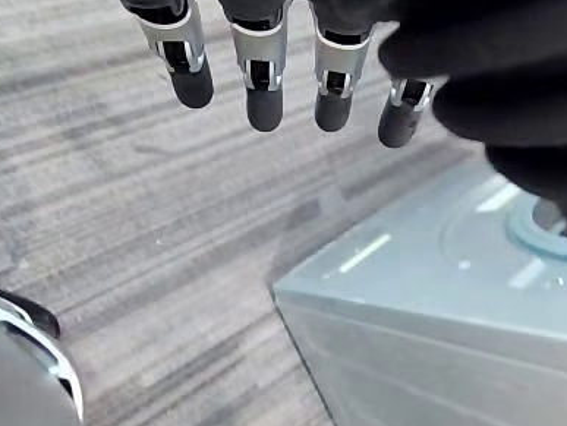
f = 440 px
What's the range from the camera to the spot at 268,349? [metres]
roughly 0.695 m
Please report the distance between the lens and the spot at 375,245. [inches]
roughly 23.4 in
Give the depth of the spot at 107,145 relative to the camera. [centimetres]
roughly 61.2 cm
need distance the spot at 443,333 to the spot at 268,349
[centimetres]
roughly 36.6 cm
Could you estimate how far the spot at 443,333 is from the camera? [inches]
roughly 15.1 in
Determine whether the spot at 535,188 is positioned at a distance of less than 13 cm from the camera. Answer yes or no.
yes
